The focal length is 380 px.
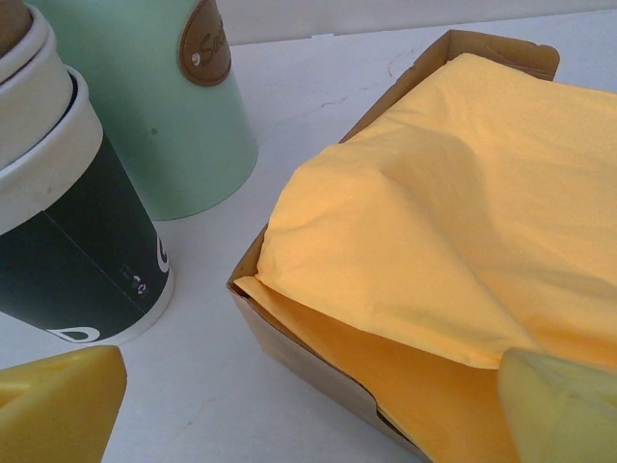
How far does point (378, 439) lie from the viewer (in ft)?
0.478

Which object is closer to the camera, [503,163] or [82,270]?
[82,270]

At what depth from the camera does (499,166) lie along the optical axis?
174 mm

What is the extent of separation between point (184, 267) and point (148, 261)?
0.114 ft

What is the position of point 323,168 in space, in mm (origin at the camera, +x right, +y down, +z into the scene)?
(7, -25, 148)

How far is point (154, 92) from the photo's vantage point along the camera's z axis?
180 millimetres

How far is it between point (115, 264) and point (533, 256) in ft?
0.547

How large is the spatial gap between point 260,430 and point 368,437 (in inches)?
1.71

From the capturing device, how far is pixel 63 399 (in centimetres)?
7.3

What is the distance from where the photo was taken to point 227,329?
0.607 feet

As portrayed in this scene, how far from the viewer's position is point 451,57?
226 millimetres

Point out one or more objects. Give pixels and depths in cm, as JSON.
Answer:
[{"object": "cup", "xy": [67, 241], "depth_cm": 13.6}]

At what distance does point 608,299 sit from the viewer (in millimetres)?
124

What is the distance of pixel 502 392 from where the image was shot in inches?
3.67

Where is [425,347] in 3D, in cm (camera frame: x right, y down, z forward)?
(3.2, 3.1, 10.1)

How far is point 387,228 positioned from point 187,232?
145 millimetres

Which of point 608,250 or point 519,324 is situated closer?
point 519,324

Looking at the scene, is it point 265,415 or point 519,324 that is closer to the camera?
point 519,324
